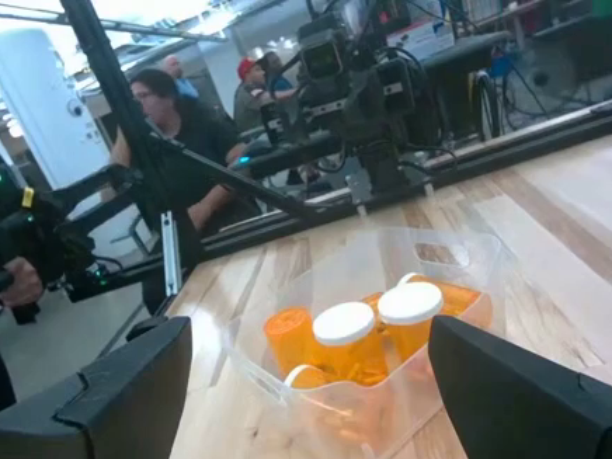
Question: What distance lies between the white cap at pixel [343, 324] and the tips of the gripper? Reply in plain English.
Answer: The fingertips are 21.3 cm from the white cap at pixel [343, 324].

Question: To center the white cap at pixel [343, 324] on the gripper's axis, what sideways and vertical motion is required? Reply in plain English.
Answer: The in-plane displacement from the gripper axis to the white cap at pixel [343, 324] amounts to 4.0 cm right and 9.9 cm down.

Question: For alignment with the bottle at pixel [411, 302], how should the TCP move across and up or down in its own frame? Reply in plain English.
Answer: The alignment correction needed for the bottle at pixel [411, 302] in the gripper's frame is 8.6 cm right and 8.3 cm down.

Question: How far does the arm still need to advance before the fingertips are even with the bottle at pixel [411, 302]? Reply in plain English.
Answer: Something like 18.6 cm.

